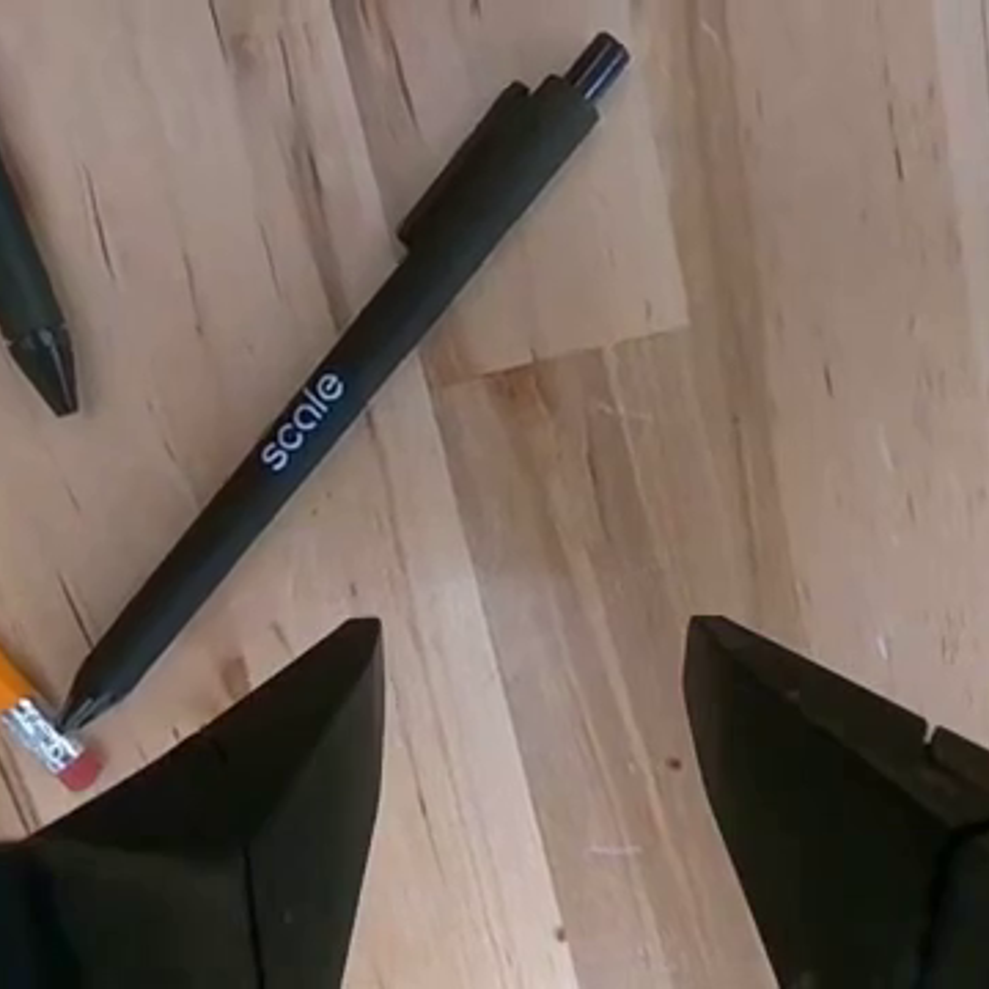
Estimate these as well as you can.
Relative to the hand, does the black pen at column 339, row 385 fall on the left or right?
left
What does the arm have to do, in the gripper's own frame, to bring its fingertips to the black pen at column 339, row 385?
left by 3.0 cm, up by 2.3 cm and forward by 4.1 cm
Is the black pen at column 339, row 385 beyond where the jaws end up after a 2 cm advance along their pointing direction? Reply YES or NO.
YES
